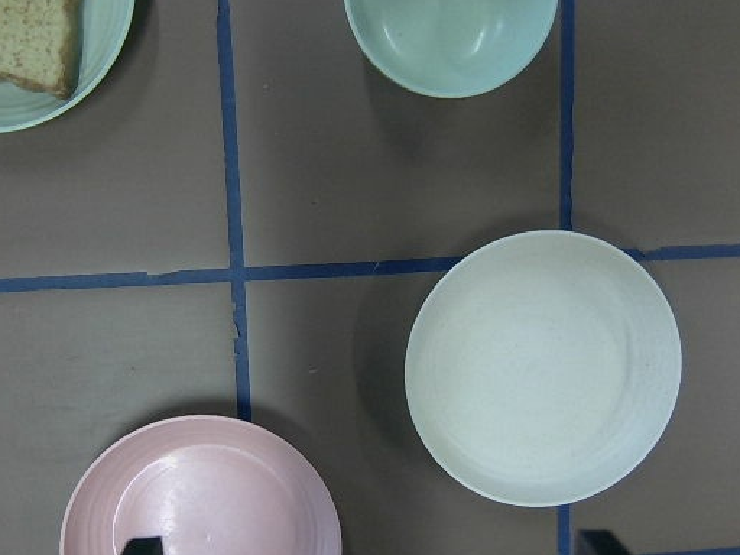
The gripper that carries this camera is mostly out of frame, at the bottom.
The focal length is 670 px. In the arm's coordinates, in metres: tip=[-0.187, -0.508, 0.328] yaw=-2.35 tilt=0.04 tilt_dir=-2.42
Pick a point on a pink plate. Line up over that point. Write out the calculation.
Pink plate: at (201, 529)
Spot straight below the gripper: (310, 336)
Gap right in the picture ≈ -0.084 m
Gap up in the picture ≈ -0.148 m
Picture right, in the arm's axes = (cos(yaw), sin(yaw)) = (cos(-2.35), sin(-2.35)) = (-0.703, -0.711)
Picture up, in the arm's axes = (-sin(yaw), cos(yaw)) = (0.711, -0.703)
Move = gap right × picture right + gap up × picture up = -0.084 × (-0.703, -0.711) + (-0.148) × (0.711, -0.703) = (-0.046, 0.164) m
New position = tip + move = (-0.187, -0.508) + (-0.046, 0.164) = (-0.233, -0.344) m
Distance to move = √((-0.046)² + 0.164²) = 0.170 m
Lined up before the move (within 0.02 m)? 0.170 ≥ 0.02, so no
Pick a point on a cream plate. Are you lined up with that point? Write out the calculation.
Cream plate: at (542, 367)
Spot straight below the gripper: (310, 336)
Gap right in the picture ≈ 0.177 m
Gap up in the picture ≈ -0.027 m
Picture right, in the arm's axes = (cos(yaw), sin(yaw)) = (cos(-2.35), sin(-2.35)) = (-0.703, -0.711)
Picture up, in the arm's axes = (-sin(yaw), cos(yaw)) = (0.711, -0.703)
Move = gap right × picture right + gap up × picture up = 0.177 × (-0.703, -0.711) + (-0.027) × (0.711, -0.703) = (-0.144, -0.107) m
New position = tip + move = (-0.187, -0.508) + (-0.144, -0.107) = (-0.331, -0.615) m
Distance to move = √((-0.144)² + (-0.107)²) = 0.179 m
Lined up (within 0.02 m)? 0.179 ≥ 0.02, so no
